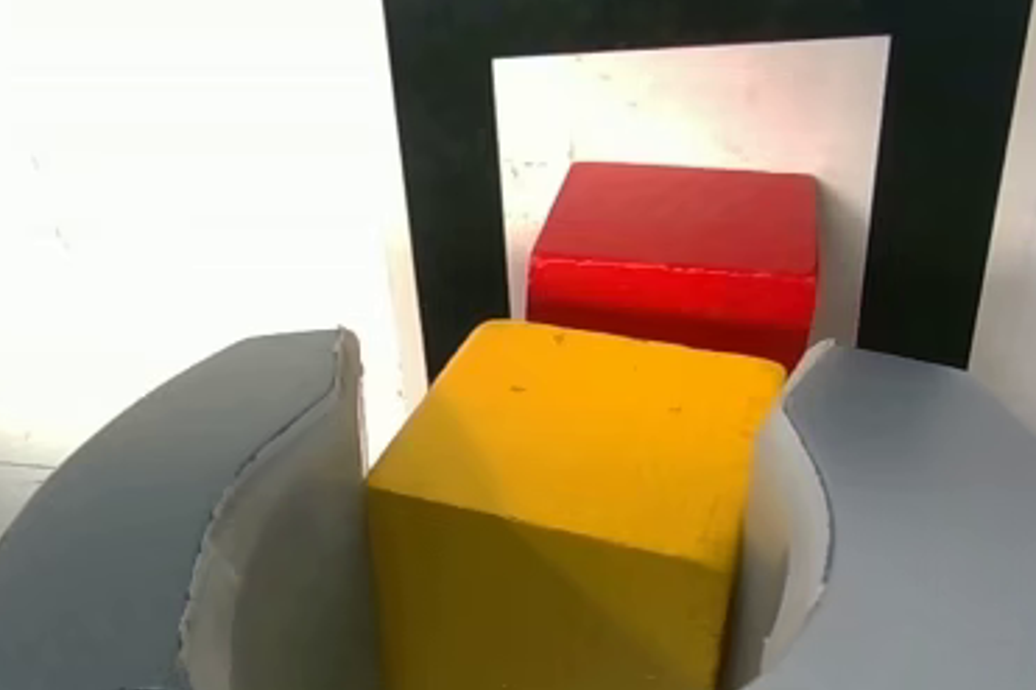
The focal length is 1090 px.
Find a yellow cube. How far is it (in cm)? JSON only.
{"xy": [557, 498], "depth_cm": 11.0}
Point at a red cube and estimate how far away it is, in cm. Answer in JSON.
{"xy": [688, 258], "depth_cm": 15.0}
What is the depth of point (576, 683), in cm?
11.4
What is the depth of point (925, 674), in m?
0.067
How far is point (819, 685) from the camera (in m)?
0.067
